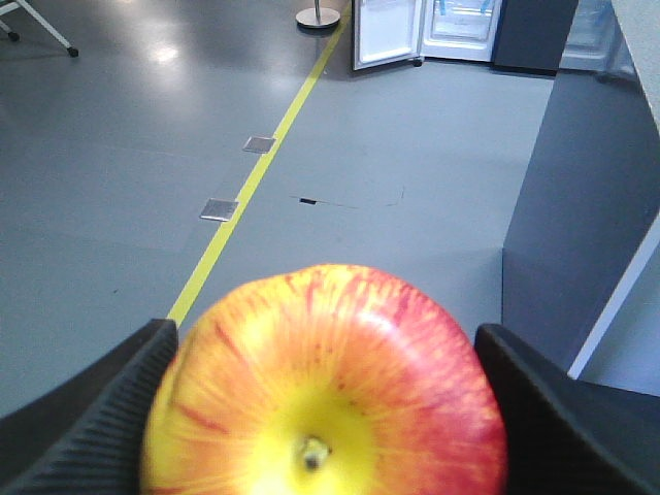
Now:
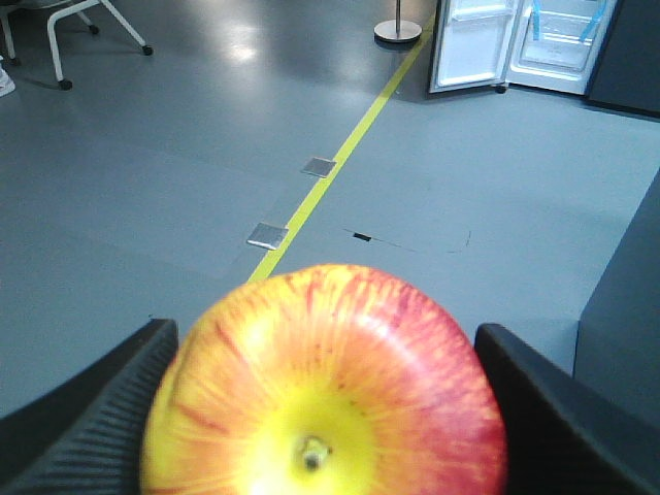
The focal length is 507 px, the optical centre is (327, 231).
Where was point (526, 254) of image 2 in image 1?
[454, 199]
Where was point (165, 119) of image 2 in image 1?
[100, 114]
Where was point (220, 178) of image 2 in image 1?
[164, 164]
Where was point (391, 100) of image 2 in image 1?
[319, 80]
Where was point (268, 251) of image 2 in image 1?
[222, 223]
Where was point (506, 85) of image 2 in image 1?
[422, 58]
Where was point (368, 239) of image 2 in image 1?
[314, 203]
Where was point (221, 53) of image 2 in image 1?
[147, 49]
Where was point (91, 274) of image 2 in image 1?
[47, 263]
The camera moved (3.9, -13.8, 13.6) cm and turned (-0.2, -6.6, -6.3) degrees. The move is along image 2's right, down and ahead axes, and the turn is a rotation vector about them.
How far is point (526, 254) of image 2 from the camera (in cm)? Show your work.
Match in image 1: (454, 199)
Lens distortion: small
With the camera's turn undone = (454, 199) rotated by (0.2, 6.6, 6.3) degrees = (521, 214)
Shift in y = 214 − 254 = -40 px
Pixels from centre = 214 − 231 = -17 px
Depth = (focal length × move down − pixels from centre × move ahead) / shift = (507 × (-13.8) − (-17) × 13.6) / (-40) = (-6996.6 − (-231.2)) / (-40) = -6765.4 / (-40) = 169.1 cm
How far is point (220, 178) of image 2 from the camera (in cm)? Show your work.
Match in image 1: (164, 164)
Lens distortion: small
With the camera's turn undone = (164, 164) rotated by (0.2, 6.6, 6.3) degrees = (234, 150)
Shift in y = 150 − 178 = -28 px
Pixels from centre = 150 − 231 = -81 px
Depth = (focal length × move down − pixels from centre × move ahead) / shift = (507 × (-13.8) − (-81) × 13.6) / (-28) = (-6996.6 − (-1101.6)) / (-28) = -5895 / (-28) = 210.5 cm
